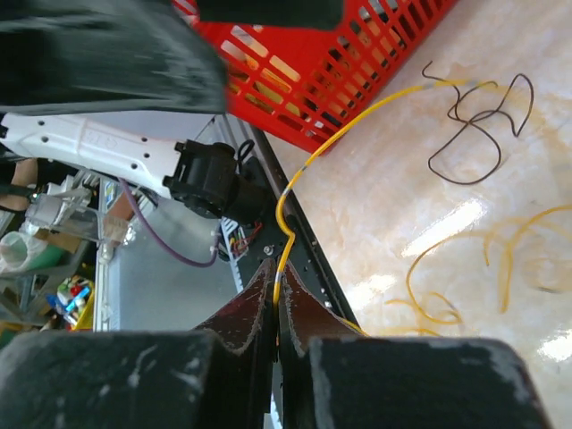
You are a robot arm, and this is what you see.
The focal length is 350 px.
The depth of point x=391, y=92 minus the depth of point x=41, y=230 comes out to -166.7 centimetres.
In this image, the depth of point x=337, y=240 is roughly 42.1 centimetres.
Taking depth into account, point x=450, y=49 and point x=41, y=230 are 240.7 centimetres apart.
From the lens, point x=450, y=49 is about 39.9 centimetres away.
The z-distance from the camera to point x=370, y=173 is 42.0 centimetres.
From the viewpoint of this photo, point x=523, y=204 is 29.7 centimetres away.
